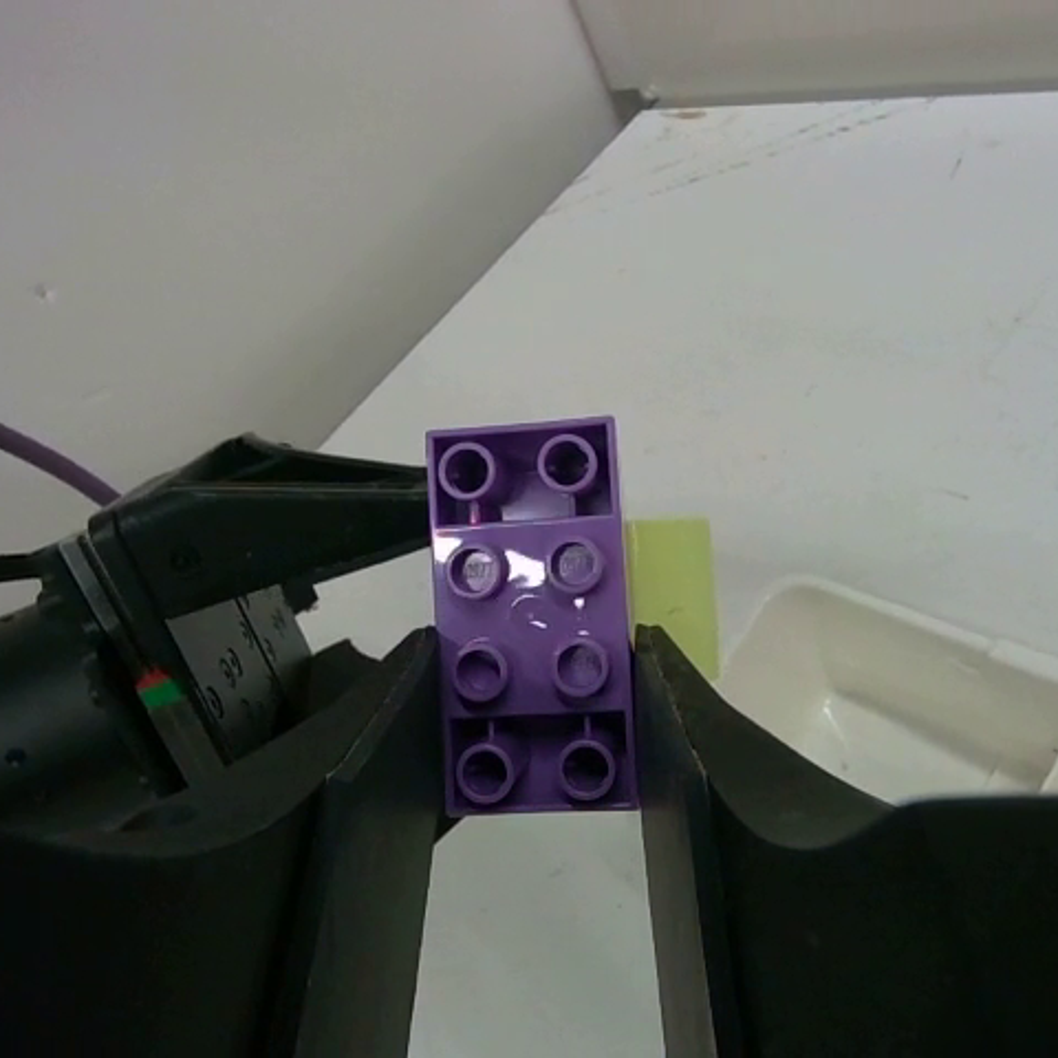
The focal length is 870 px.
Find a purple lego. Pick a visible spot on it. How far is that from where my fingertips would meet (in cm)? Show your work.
Where the fingertips would meet: pixel (542, 648), depth ≈ 14.9 cm
Purple lego: pixel (527, 516), depth ≈ 14.8 cm
Ahead = object depth - fingertip depth = 14.8 - 14.9 = -0.1 cm
Right of the fingertips ≈ -0.2 cm
Down from the fingertips ≈ -2.2 cm
Distance = √(ahead² + right² + down²) = √((-0.1)² + (-0.2)² + (-2.2)²) = 2.2 cm
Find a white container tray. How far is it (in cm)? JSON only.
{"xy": [913, 706], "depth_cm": 28.8}
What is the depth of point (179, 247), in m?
0.570
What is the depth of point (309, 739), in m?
0.097
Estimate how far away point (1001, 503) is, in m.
0.332
